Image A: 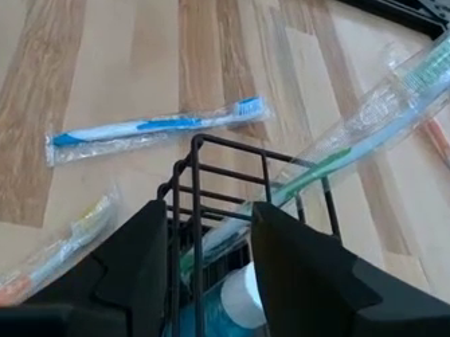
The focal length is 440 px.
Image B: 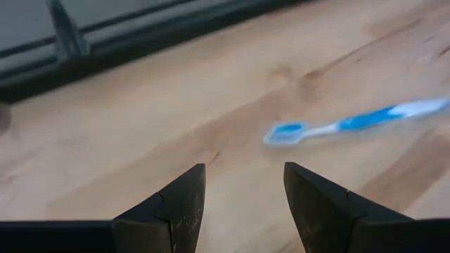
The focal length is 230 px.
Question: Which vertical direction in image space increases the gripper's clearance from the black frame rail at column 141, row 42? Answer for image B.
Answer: Down.

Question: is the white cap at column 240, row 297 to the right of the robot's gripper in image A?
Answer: Yes.

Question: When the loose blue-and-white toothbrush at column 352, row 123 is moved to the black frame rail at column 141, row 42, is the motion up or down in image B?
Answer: Up.

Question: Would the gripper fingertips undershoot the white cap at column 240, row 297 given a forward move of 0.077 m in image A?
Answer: No.

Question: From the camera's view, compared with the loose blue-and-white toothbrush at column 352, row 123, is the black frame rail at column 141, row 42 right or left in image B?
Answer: Left.

